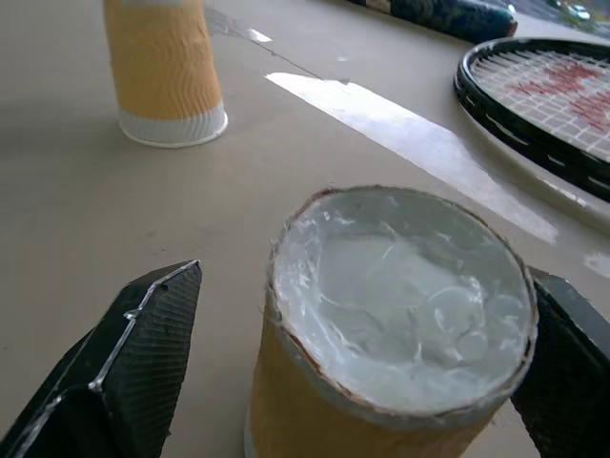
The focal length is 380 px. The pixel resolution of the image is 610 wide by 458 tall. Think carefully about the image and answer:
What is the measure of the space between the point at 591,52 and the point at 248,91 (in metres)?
0.36

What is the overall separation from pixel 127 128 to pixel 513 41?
37.1cm

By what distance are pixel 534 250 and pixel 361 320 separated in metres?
0.17

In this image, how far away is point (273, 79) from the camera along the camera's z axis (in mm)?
319

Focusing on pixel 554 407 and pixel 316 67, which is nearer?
pixel 554 407

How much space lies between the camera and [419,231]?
0.257ft

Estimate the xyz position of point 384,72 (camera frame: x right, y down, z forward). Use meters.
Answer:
(0.078, -0.144, 0.345)

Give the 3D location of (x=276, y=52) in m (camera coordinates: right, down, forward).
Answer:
(-0.022, -0.171, 0.362)

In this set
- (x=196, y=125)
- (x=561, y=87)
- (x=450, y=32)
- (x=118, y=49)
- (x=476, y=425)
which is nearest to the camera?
(x=476, y=425)

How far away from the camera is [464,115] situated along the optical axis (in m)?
0.30

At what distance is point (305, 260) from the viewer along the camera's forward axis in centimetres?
7.2

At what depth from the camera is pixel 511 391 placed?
6.1cm

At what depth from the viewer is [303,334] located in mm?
62

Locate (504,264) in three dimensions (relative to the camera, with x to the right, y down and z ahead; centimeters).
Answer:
(3.9, 0.7, 7.1)

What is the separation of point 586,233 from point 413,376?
20.4 centimetres

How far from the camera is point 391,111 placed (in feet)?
0.96

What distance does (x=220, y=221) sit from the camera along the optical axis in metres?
0.20

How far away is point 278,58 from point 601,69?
0.31 meters

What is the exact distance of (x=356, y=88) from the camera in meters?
0.32

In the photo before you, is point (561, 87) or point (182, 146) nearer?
point (182, 146)

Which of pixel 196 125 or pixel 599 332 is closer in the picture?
pixel 599 332

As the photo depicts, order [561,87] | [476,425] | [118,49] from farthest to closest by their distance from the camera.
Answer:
[561,87]
[118,49]
[476,425]

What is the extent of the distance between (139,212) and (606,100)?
0.37 meters
